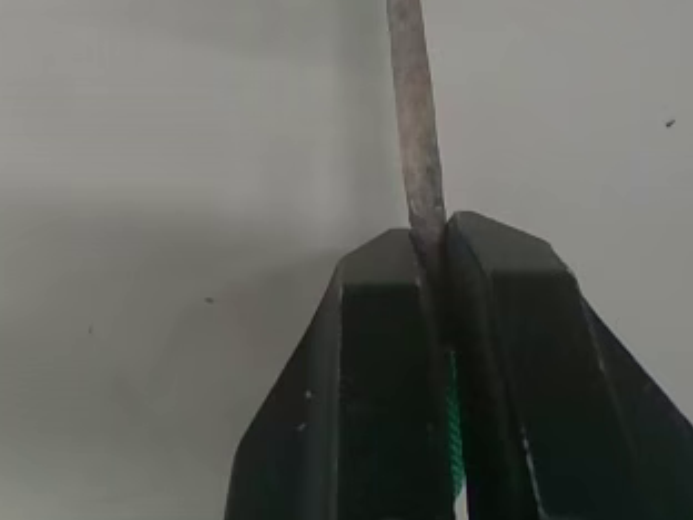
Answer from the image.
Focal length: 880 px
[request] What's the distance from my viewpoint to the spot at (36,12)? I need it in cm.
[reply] The depth is 11.9 centimeters.
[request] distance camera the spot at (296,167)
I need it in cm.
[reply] Roughly 12.0 centimeters from the viewpoint.
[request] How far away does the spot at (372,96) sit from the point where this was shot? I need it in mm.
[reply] Approximately 122 millimeters.
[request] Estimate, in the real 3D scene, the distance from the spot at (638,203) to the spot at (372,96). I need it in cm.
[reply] Estimated: 4.2 centimeters.
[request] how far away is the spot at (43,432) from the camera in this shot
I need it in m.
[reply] Close to 0.113 meters.
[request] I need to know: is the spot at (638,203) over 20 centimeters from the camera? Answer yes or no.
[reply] no
